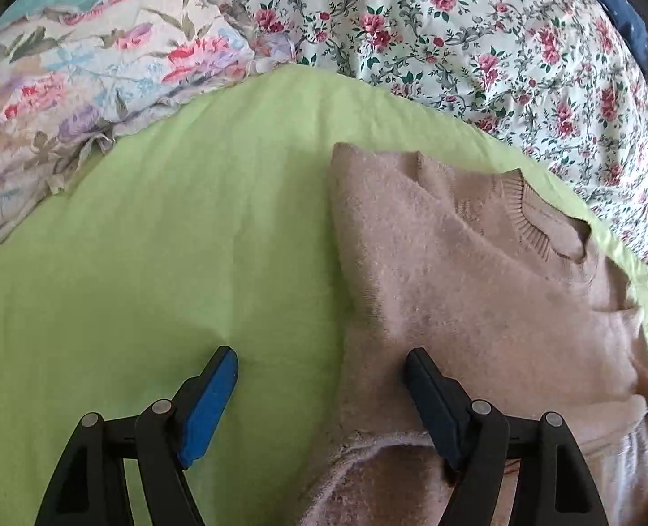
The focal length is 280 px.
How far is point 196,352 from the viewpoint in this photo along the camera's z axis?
10.5 cm

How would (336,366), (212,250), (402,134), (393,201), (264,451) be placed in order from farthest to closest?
(402,134) > (393,201) > (212,250) > (336,366) > (264,451)

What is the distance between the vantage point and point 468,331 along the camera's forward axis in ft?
0.412

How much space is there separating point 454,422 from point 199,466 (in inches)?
3.66

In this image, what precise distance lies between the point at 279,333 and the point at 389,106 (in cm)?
26.3

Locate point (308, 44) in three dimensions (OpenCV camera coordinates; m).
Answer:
(-0.019, -0.285, 0.277)

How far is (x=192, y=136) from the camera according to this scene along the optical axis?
18.5 cm

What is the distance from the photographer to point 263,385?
103 mm

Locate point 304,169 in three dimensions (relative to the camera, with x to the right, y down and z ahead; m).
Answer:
(-0.013, -0.065, 0.183)

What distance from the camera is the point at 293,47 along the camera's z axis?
11.12 inches

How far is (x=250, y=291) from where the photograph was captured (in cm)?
12.7

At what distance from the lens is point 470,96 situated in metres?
0.278

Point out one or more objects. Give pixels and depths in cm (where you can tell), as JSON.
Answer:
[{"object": "ribbed collar", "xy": [533, 215], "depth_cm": 20.3}, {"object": "green sheet", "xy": [170, 255], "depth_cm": 13.0}, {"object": "small beige sweater", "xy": [461, 282], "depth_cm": 14.2}, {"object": "floral pillow", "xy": [80, 81]}, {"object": "rose-print bedding", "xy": [506, 58]}]

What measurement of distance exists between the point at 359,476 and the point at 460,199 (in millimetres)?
194

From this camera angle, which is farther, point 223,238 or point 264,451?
point 223,238

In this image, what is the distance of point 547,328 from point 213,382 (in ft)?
0.645

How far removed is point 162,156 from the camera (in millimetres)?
171

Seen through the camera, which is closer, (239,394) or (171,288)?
(239,394)
